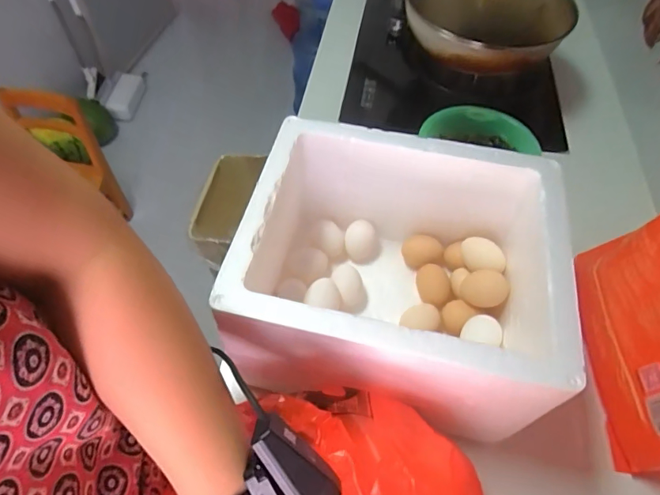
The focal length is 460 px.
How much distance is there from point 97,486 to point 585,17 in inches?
50.11

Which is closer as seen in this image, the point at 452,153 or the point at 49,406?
the point at 49,406

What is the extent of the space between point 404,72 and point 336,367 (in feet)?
3.082

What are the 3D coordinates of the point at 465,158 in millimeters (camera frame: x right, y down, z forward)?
(153, -101, 522)

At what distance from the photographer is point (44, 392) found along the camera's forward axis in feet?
0.817

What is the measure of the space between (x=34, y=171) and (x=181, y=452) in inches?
7.60

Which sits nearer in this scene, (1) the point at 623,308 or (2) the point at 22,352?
(2) the point at 22,352

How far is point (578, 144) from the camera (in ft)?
2.873

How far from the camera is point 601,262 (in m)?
0.584

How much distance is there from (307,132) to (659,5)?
0.745 metres

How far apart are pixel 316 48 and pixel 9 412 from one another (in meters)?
2.127

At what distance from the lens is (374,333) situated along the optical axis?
0.386 metres

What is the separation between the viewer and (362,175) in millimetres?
576

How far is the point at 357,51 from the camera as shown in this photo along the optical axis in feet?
3.899

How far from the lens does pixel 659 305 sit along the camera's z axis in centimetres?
50.1

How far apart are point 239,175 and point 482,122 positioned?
18.09 inches

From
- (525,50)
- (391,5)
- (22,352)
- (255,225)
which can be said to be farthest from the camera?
(391,5)

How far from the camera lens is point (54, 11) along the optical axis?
1879mm

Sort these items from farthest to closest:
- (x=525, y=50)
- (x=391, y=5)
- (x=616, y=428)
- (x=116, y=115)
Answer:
(x=116, y=115)
(x=391, y=5)
(x=525, y=50)
(x=616, y=428)

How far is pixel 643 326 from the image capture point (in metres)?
0.511

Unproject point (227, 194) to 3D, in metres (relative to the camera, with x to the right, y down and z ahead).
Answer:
(-0.200, -0.104, 0.884)

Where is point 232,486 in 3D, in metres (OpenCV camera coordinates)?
(-0.063, 0.155, 0.296)

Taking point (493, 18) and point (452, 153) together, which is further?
point (493, 18)
